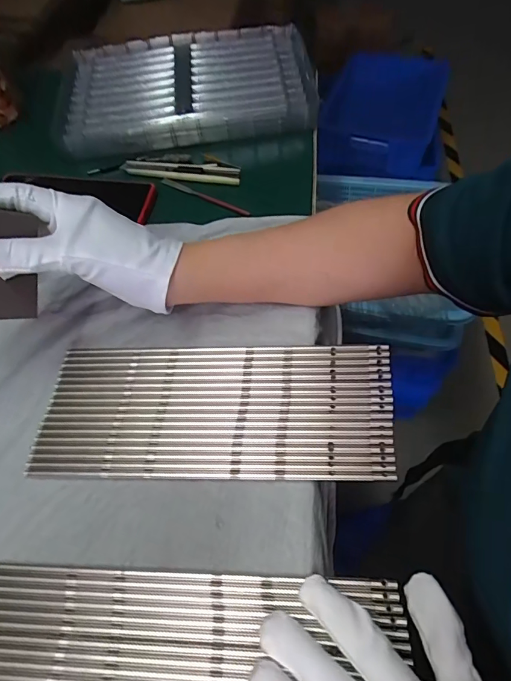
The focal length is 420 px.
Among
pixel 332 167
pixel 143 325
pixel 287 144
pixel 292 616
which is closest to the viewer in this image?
pixel 292 616

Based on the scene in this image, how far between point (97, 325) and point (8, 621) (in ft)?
0.68

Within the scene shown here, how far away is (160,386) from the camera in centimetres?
32.2

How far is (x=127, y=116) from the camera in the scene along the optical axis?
0.45 meters

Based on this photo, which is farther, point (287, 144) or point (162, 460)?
point (287, 144)

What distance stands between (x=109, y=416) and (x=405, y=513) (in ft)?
1.12

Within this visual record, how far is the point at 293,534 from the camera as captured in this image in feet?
0.89

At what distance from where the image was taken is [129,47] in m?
0.49

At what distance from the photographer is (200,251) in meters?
0.31

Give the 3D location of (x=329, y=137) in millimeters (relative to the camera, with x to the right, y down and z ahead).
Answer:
(189, -521, 1082)

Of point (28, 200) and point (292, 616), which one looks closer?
point (292, 616)

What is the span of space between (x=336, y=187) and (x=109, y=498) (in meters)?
0.71

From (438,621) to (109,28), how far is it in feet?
3.58

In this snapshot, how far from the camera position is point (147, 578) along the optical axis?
26.0 centimetres

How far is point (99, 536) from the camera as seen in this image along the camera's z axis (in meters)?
0.28

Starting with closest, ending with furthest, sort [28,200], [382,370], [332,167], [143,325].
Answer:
1. [28,200]
2. [382,370]
3. [143,325]
4. [332,167]

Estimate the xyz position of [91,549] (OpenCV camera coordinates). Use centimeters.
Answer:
(-10.6, 13.6, 27.4)

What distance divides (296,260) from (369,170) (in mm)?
1043

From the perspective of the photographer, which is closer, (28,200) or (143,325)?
(28,200)

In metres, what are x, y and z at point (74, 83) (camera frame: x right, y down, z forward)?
(-0.209, -0.296, 0.487)

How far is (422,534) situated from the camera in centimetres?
38.7

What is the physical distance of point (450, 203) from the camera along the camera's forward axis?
0.29 meters

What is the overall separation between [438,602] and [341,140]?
3.605 feet
